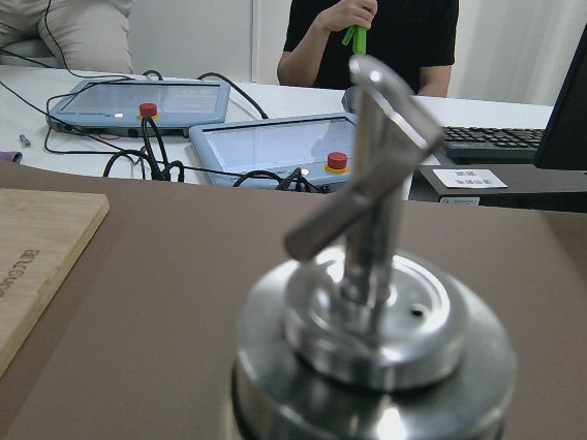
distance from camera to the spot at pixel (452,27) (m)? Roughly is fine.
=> Roughly 1.3 m
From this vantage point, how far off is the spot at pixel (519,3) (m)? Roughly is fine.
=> Roughly 2.1 m
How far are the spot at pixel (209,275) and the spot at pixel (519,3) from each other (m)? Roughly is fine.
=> Roughly 2.3 m
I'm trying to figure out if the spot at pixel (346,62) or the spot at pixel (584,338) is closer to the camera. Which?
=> The spot at pixel (584,338)
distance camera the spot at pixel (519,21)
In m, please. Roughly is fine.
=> Roughly 2.2 m
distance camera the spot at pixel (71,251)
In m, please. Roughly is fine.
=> Roughly 0.3 m
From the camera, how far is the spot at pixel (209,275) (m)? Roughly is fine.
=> Roughly 0.4 m
